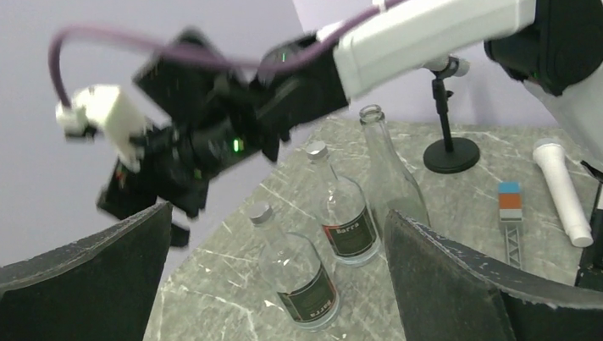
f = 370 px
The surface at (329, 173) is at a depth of 58.3 centimetres.
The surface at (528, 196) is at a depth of 65.5 centimetres.
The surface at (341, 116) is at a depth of 116.4 centimetres.
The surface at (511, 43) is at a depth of 35.3 centimetres.
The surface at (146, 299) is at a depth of 12.3 centimetres.
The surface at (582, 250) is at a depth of 54.4 centimetres.
